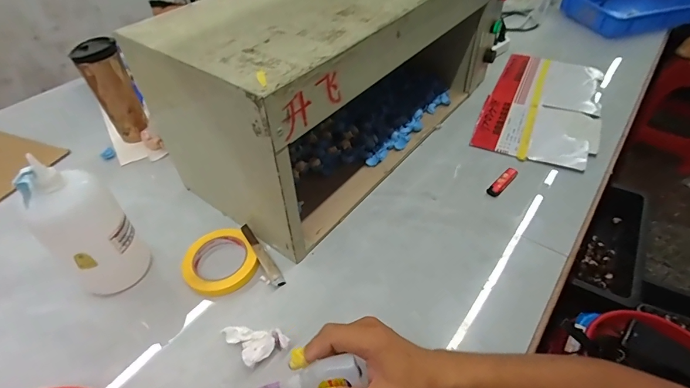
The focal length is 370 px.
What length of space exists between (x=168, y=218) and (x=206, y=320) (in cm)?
24.6

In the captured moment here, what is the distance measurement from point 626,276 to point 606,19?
687 millimetres

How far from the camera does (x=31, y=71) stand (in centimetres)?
168.6

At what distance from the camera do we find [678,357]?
67.0cm

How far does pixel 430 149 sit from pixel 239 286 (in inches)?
17.21

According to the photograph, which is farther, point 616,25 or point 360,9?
point 616,25

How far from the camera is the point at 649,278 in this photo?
4.464ft

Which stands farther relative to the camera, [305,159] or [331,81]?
[305,159]

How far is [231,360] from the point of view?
1.514ft

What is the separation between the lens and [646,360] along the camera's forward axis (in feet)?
2.174

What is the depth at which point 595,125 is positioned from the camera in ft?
2.378

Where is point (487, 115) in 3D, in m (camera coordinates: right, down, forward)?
(0.297, -0.163, 0.782)

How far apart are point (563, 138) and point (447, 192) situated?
0.289 metres

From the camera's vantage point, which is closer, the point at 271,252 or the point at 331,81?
the point at 331,81

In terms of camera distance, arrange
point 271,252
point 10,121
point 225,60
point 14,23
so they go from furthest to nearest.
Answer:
point 14,23, point 10,121, point 271,252, point 225,60

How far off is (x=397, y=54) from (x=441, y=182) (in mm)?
246

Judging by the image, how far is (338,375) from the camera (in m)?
0.329

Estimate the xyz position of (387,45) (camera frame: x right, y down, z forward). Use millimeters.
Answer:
(56, -196, 495)

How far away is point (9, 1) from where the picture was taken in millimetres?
1580

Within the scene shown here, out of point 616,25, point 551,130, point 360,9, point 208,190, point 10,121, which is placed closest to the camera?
point 360,9

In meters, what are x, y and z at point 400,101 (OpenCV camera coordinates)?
(0.117, -0.195, 0.792)

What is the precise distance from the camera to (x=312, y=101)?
1.397ft

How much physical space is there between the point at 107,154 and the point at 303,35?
0.514 m
